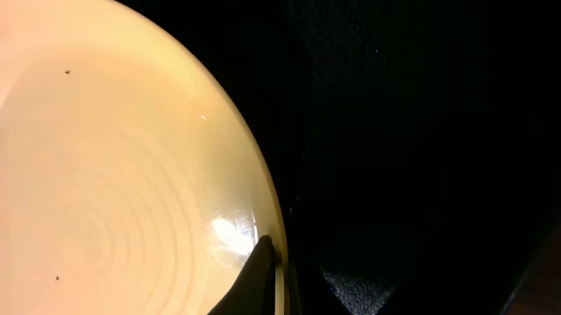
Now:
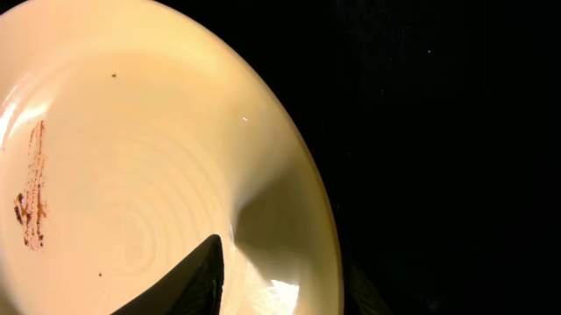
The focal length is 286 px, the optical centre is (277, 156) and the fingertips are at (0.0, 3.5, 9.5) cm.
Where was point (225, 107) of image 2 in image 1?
[188, 110]
